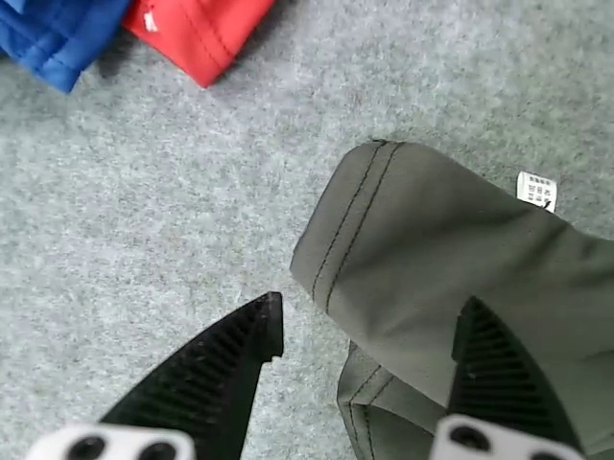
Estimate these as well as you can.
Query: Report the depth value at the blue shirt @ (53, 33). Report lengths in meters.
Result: 0.143 m
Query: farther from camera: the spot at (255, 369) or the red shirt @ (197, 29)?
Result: the red shirt @ (197, 29)
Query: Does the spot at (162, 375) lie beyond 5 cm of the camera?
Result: yes
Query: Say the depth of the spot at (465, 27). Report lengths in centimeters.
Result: 15.6 cm
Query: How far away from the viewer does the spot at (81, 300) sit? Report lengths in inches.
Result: 7.5 in
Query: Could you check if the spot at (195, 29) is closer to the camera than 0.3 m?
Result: yes
